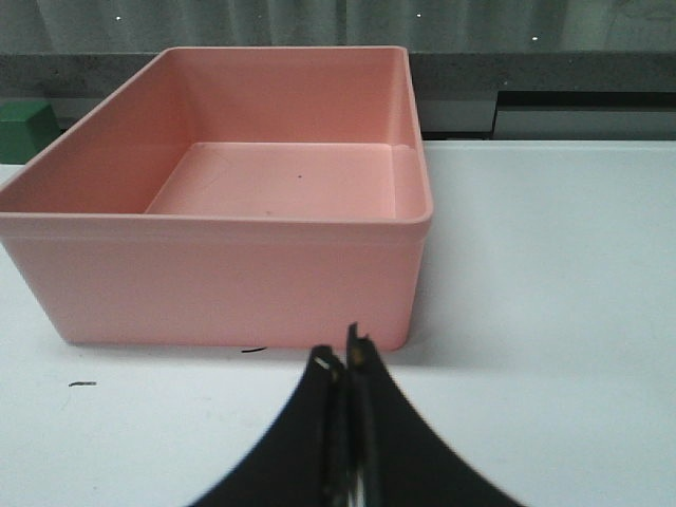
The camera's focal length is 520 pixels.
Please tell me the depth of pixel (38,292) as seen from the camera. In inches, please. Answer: 11.8 in, roughly.
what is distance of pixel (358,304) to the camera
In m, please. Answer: Close to 0.290 m.
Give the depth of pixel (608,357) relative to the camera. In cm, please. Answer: Roughly 31.3 cm from the viewpoint.
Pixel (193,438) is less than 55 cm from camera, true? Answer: Yes.
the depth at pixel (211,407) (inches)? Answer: Somewhere near 11.4 in.
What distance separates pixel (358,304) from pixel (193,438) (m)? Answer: Approximately 0.111 m.
